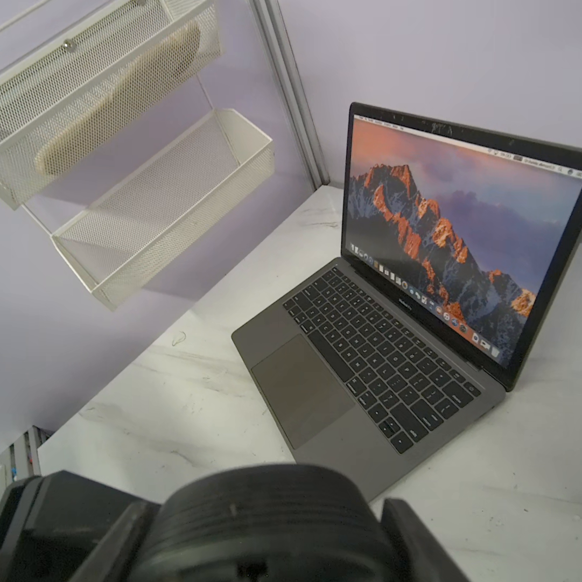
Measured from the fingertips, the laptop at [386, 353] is 37.3 centimeters away.
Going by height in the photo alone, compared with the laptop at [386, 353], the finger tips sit lower.
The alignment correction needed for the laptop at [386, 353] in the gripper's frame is 14.5 centimeters right and 14.6 centimeters down.
